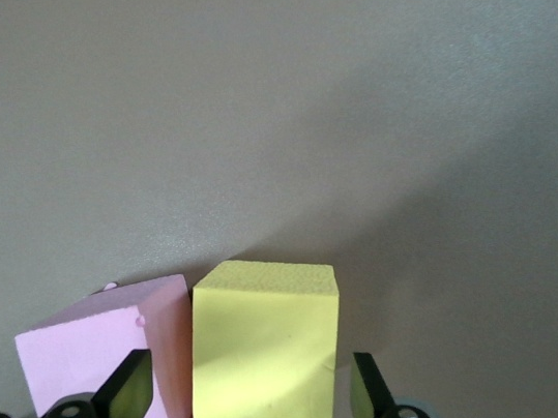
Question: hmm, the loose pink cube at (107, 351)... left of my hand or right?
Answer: That's left.

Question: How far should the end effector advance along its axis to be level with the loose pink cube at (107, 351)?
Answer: Roughly 0.3 inches ahead of the tips.

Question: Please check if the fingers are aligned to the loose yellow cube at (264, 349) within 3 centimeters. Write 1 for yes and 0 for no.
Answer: 1

